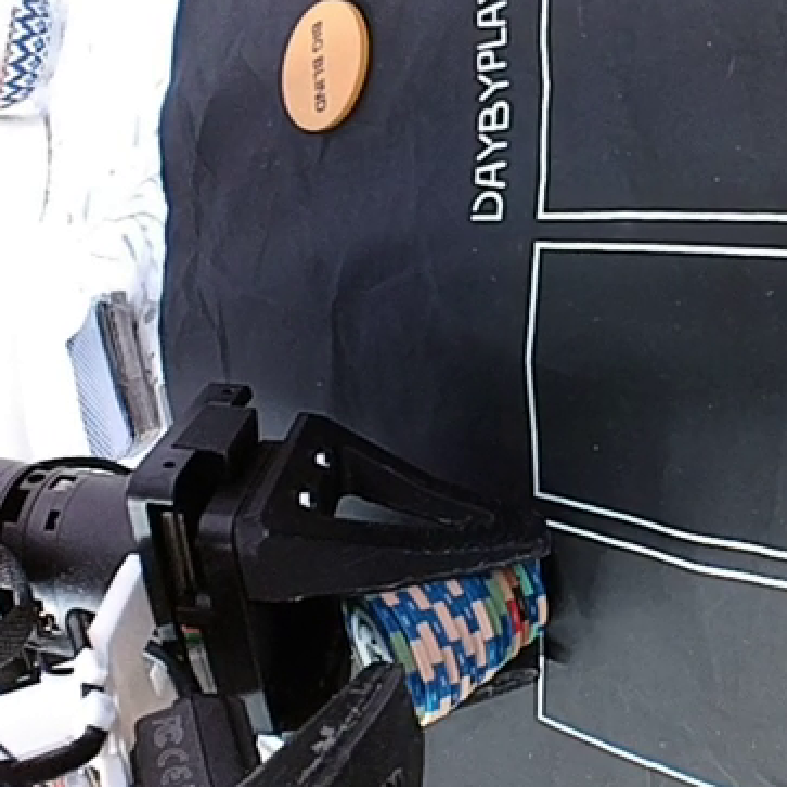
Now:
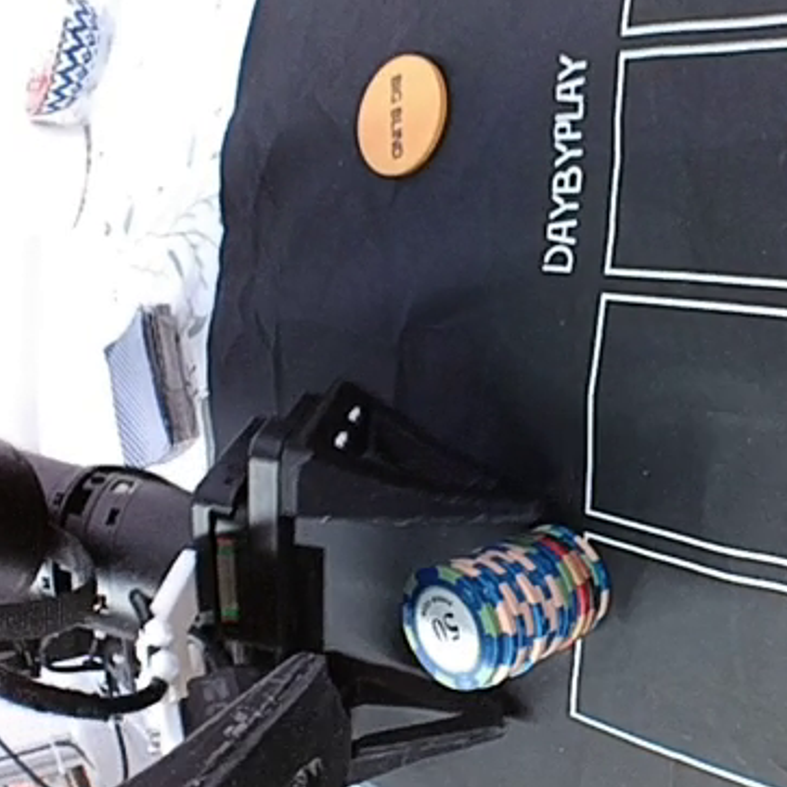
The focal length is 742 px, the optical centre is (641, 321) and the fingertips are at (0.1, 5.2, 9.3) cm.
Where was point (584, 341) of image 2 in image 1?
[519, 298]
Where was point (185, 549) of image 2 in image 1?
[129, 555]
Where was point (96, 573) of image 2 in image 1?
[35, 591]
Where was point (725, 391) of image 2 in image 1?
[680, 349]
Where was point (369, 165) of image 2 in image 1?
[295, 122]
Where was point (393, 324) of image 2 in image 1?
[326, 293]
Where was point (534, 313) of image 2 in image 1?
[465, 269]
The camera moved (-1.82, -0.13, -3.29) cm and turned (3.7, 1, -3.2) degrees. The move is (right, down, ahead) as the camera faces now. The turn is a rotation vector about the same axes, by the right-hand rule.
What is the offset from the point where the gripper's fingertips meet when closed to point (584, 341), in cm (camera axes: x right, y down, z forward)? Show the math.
In image 1: (519, 298)
Lens distortion: small
Without the rotation = (519, 298) rotated by (-3.7, -1, 3.2) degrees = (506, 339)
Shift in x = 506 - 584 = -78 px
Pixels from centre = 506 - 641 = -135 px
Depth = (focal length × move right - pixels from centre × move ahead) / shift = (742 × (-1.82) - (-135) × (-3.29)) / (-78) = (-1350.44 - 444.15) / (-78) = -1794.59 / (-78) = 23.0 cm
Right of the camera = (x - centre x) × depth / focal length = (584 - 641) × 23.0 / 742 = -1.8 cm
Down from the camera = (y - centre y) × depth / focal length = (341 - 321) × 23.0 / 742 = 0.6 cm
From the fingertips = (right, down, depth) - fingertips = (-1.8, 0.6, 23.0) - (0.1, 5.2, 9.3) = (-1.9, -4.6, 13.7) cm
Would the fingertips close on that exact spot? no
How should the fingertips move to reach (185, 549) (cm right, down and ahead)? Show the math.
In image 1: (129, 555)
Lens distortion: too large to triangulate
Depth by eye ≈ 18.7 cm
Right of the camera ≈ -13.8 cm
Down from the camera ≈ 6.9 cm
From the fingertips = (right, down, depth) - fingertips = (-13.8, 6.9, 18.7) - (0.1, 5.2, 9.3) = (-13.9, 1.7, 9.4) cm
Would the fingertips close on that exact spot? no
